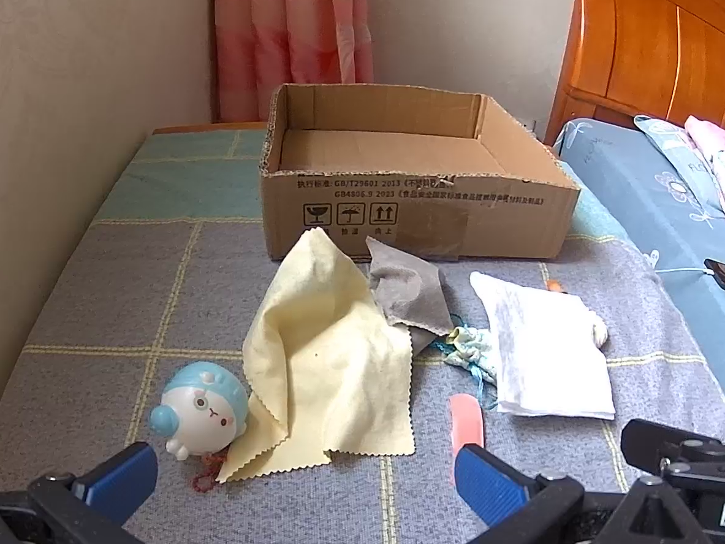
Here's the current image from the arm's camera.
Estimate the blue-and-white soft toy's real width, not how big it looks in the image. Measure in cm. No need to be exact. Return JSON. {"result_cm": 5}
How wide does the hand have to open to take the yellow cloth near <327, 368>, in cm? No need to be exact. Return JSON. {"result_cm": 10}
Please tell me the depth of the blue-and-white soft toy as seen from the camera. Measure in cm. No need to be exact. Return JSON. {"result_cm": 22}
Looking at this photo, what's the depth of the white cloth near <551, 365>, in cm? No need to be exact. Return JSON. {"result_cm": 26}
